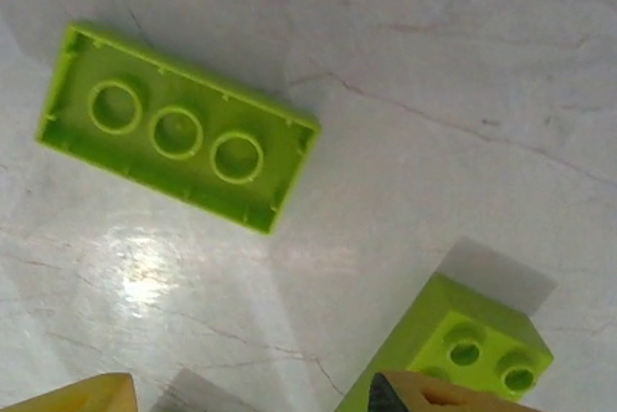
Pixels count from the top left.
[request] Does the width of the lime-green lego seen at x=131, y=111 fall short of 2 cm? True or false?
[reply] false
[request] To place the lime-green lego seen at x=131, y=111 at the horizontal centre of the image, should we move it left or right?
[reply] right
